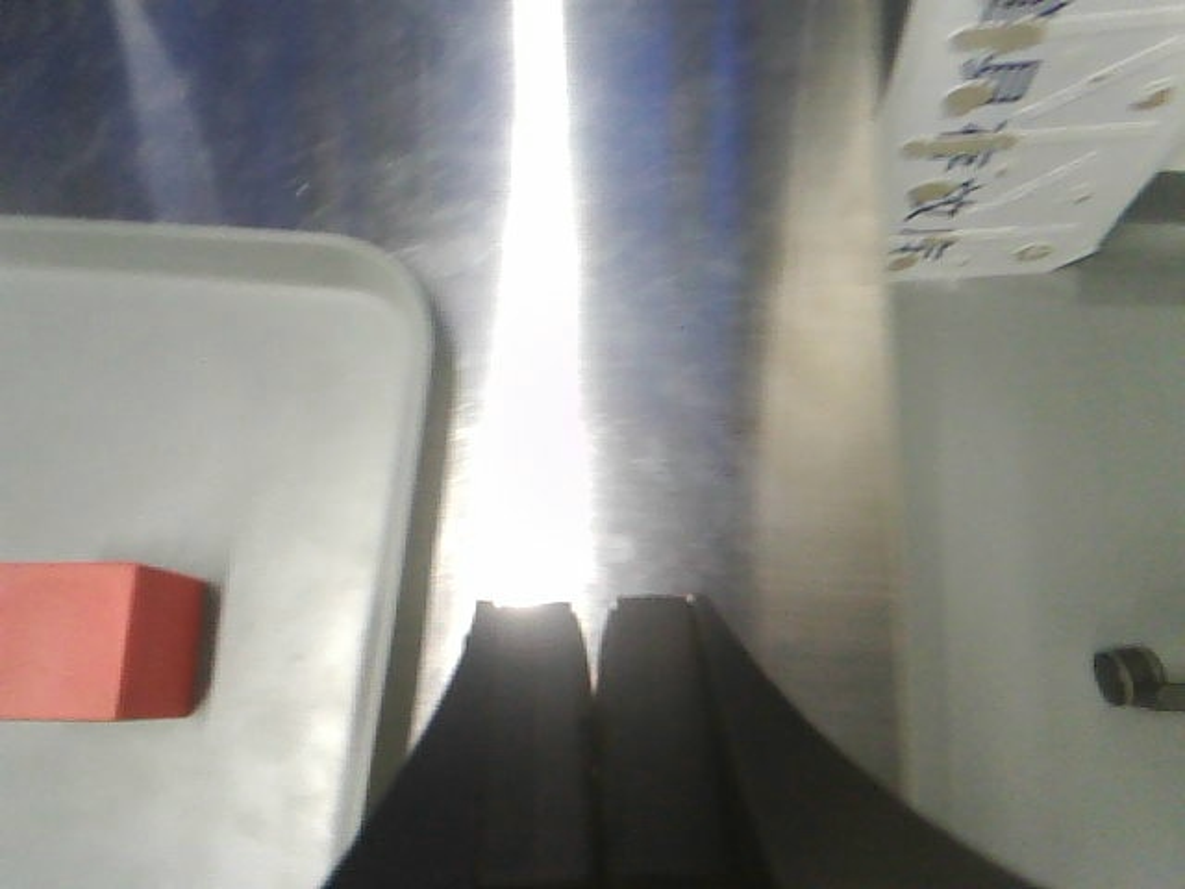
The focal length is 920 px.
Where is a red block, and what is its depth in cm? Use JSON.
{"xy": [100, 638], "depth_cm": 21.1}
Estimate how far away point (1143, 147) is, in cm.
88.5
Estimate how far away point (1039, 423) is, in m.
1.041
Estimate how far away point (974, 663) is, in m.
0.976
